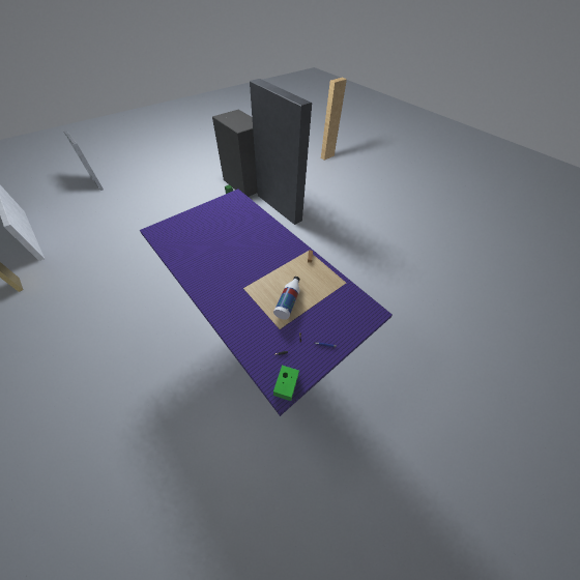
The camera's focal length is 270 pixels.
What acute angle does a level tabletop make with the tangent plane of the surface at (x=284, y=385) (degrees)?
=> 0°
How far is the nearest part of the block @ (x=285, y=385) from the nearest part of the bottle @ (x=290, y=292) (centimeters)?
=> 21 cm
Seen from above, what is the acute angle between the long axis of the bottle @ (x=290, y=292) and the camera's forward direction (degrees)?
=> 17°
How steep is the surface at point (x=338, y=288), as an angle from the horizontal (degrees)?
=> 3°
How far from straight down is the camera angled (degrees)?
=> 37°
